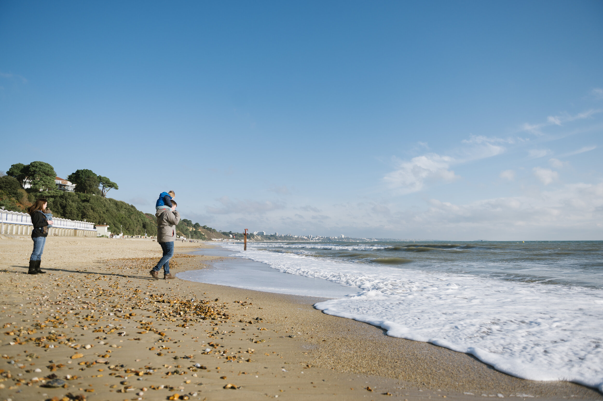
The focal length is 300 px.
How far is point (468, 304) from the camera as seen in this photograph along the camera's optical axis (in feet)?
19.8

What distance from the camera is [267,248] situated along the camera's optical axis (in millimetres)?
43281

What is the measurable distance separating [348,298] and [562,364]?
153 inches

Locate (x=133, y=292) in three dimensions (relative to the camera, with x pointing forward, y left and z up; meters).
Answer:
(5.97, 3.29, -1.80)

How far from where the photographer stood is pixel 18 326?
326 cm

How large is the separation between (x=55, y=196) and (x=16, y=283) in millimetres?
66191

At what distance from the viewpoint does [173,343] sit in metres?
3.27

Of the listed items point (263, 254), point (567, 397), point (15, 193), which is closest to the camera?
point (567, 397)

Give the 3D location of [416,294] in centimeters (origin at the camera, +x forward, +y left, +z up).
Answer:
(712, -269, -221)

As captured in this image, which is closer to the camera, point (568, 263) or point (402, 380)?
point (402, 380)

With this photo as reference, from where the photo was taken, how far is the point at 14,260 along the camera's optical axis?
33.7ft

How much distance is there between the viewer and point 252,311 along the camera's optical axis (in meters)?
5.16

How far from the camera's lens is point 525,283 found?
29.7 feet

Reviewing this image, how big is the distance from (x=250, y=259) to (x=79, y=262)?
908 cm

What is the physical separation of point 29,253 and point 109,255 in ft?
11.4

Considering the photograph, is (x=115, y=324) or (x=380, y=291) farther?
(x=380, y=291)

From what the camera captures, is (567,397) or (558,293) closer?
(567,397)

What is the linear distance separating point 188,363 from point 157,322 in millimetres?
1546

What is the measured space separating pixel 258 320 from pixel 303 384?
208cm

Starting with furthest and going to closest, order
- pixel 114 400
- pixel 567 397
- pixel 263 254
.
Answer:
pixel 263 254 > pixel 567 397 > pixel 114 400

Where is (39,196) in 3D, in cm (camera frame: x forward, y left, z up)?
(5744, 4957, 77)

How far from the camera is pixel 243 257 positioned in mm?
20688

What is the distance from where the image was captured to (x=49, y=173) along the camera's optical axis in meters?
60.5
